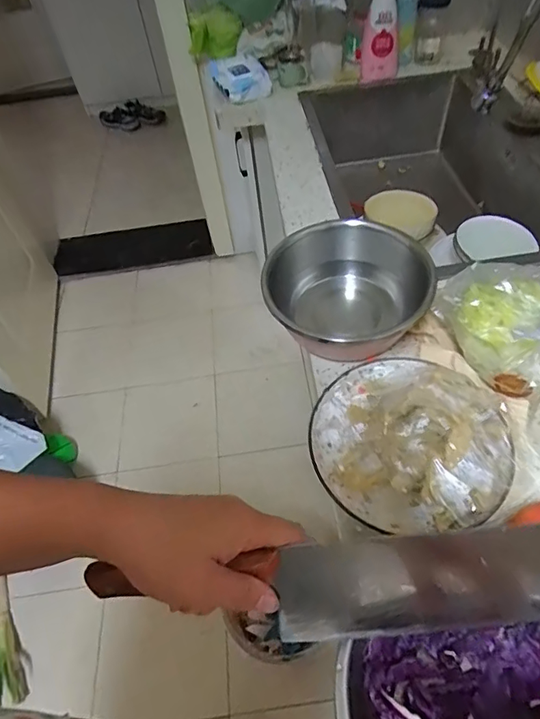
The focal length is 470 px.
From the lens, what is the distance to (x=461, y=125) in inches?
45.12

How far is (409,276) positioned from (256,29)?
0.968 metres

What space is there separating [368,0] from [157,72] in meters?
1.603

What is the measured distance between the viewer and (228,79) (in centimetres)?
114.4

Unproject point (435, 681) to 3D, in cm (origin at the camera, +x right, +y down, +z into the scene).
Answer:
(13.7, 26.5, 40.0)

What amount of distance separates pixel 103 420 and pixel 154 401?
0.571 feet

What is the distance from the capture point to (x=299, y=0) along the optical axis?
1041 millimetres

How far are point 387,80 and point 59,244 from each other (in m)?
1.574

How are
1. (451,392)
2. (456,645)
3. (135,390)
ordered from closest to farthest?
1. (456,645)
2. (451,392)
3. (135,390)

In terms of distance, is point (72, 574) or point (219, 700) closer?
point (219, 700)

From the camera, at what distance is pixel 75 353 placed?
167.0 centimetres

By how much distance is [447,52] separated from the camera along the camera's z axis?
1142 millimetres

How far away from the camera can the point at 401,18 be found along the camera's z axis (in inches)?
42.77

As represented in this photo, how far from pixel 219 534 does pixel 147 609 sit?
1.088m

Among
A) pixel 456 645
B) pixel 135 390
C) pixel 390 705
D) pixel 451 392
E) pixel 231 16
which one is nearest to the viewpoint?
pixel 390 705

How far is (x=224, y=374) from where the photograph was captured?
157.2 centimetres

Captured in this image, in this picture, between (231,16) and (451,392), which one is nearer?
(451,392)

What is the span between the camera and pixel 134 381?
1580 mm

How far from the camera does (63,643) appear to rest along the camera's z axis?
3.883ft

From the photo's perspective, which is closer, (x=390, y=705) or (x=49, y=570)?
(x=390, y=705)

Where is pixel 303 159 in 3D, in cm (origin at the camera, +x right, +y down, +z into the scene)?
(6.7, -39.5, 91.5)

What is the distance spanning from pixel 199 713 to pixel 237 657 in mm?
129

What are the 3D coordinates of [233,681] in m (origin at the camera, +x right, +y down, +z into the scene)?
(-0.081, 0.718, 1.090)
